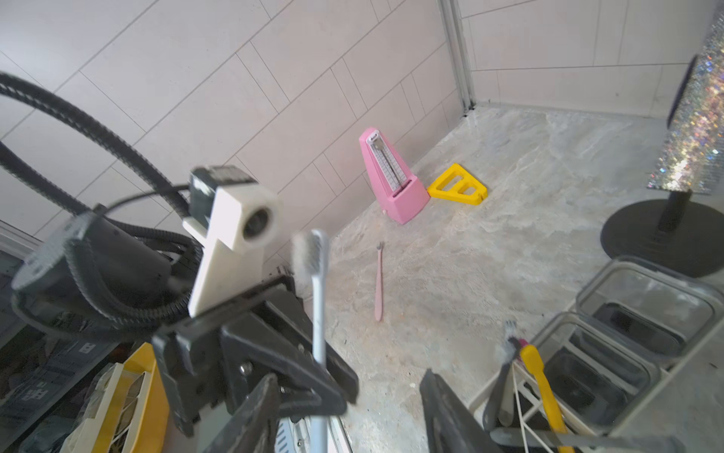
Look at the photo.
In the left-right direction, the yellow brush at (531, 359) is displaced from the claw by 13.9 centimeters to the right.
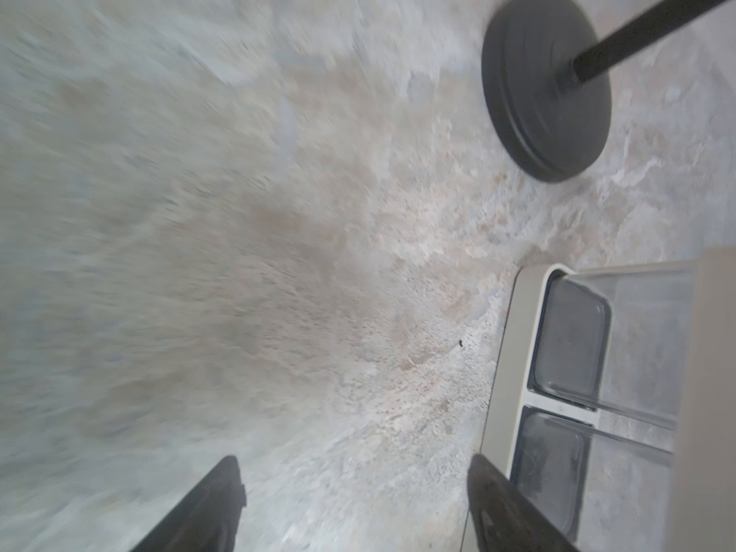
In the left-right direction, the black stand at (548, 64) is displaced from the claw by 11.4 centimeters to the right.
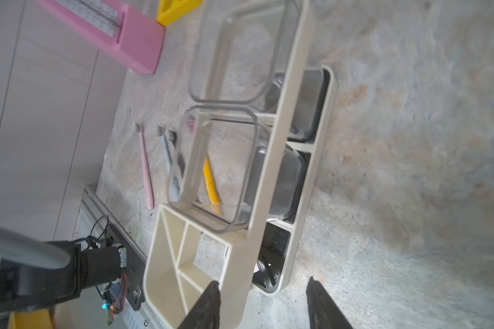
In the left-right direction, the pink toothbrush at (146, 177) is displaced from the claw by 23.8 centimeters to the left.
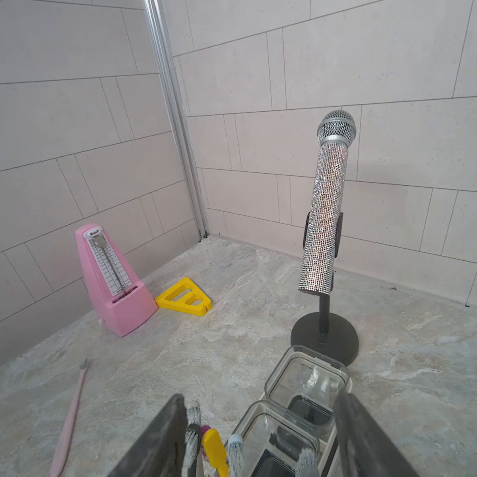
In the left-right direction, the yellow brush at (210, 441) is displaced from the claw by 3.5 centimeters to the left.
